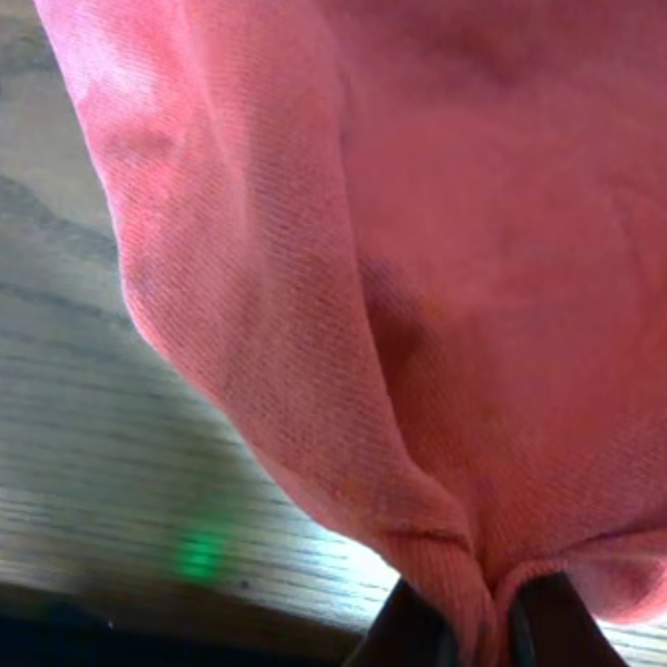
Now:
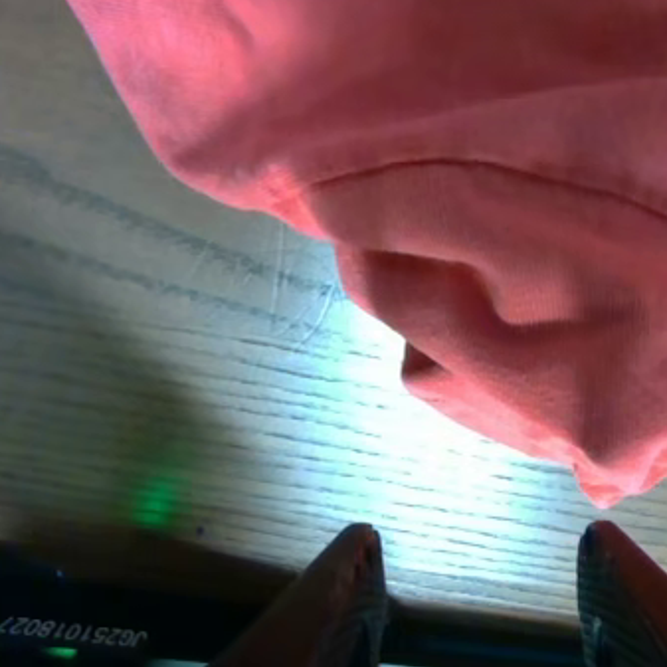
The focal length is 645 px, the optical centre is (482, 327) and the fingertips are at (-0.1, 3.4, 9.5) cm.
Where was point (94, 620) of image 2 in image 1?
out of view
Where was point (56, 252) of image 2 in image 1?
[120, 320]
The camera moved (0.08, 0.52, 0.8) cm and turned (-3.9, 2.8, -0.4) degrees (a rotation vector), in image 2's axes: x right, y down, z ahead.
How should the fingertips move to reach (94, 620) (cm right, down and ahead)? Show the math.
Match in image 1: out of view, so can't triangulate
Depth ≈ 20.9 cm
Right of the camera ≈ -12.8 cm
Down from the camera ≈ 9.6 cm
Offset = (right, down, depth) - fingertips = (-12.8, 9.6, 20.9) - (-0.1, 3.4, 9.5) = (-12.7, 6.2, 11.4) cm
Would the fingertips close on that exact spot? no
